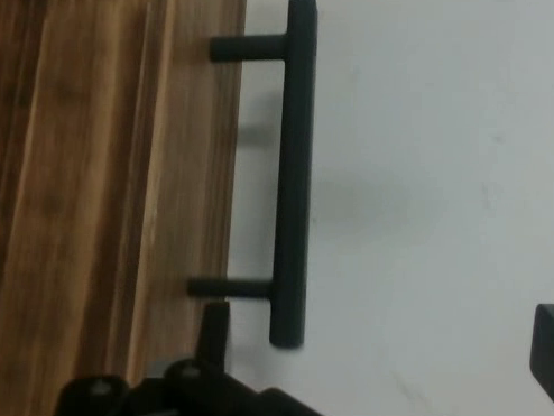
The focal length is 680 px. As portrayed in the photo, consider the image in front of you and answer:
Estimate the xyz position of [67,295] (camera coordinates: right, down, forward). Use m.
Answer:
(-0.079, 0.033, 0.257)

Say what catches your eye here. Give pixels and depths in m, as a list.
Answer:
- handle [293, 166]: 0.323 m

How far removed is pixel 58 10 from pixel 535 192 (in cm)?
25.8

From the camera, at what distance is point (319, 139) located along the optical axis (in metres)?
0.405

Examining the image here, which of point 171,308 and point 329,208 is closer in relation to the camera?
point 171,308

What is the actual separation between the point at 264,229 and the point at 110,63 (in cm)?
15.0

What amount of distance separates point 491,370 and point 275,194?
0.151 metres

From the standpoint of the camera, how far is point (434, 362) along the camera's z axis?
1.172 ft

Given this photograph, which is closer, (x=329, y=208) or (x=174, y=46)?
(x=174, y=46)

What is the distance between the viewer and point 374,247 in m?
0.380

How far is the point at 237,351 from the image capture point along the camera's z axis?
380mm

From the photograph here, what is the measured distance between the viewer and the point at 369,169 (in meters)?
0.393

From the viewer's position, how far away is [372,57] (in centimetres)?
41.3

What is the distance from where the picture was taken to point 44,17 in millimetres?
293

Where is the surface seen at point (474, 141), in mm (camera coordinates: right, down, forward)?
(111, -37, 385)

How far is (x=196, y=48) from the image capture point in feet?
1.081

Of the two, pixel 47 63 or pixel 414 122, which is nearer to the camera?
pixel 47 63

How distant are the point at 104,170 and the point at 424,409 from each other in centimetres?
20.4
